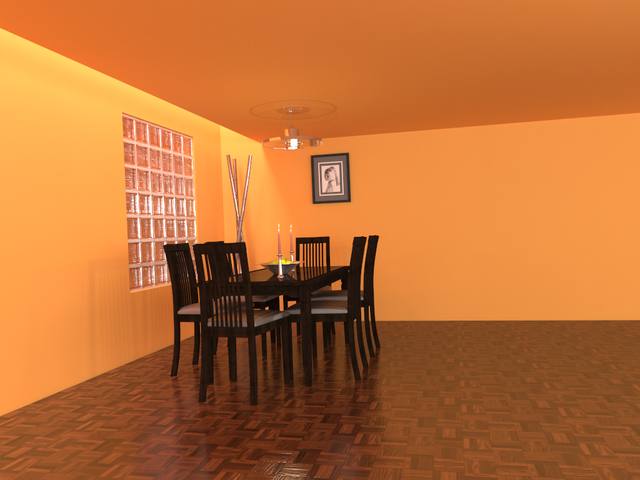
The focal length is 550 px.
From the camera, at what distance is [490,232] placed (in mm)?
4863

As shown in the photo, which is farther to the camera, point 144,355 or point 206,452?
point 144,355

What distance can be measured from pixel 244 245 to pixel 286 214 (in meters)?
2.61

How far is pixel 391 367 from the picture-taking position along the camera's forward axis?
3344 millimetres

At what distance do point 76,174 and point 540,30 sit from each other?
104 inches

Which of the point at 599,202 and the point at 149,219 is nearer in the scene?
the point at 149,219

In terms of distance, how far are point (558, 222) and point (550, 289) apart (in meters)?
0.58

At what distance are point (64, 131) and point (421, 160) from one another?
2981 mm

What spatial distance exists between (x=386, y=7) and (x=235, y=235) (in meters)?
3.51

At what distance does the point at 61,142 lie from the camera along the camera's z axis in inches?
126

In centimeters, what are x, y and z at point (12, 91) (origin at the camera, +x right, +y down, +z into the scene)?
(-158, -76, 285)

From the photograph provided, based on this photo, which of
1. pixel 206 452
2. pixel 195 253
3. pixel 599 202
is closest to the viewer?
pixel 206 452

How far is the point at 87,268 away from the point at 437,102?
8.41ft

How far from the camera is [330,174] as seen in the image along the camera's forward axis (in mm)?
5170

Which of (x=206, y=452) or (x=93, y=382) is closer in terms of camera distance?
(x=206, y=452)

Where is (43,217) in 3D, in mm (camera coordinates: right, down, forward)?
(-1515, -122, 3037)

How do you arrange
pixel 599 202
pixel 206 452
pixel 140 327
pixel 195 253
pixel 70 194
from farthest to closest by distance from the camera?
pixel 599 202 → pixel 140 327 → pixel 70 194 → pixel 195 253 → pixel 206 452

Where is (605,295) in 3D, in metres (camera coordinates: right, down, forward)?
(2.40, 0.47, 4.66)

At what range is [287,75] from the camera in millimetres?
3085

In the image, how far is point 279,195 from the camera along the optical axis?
17.4 feet

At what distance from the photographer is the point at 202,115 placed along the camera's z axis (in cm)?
400

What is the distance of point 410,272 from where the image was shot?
503 cm

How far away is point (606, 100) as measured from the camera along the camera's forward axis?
13.3 feet
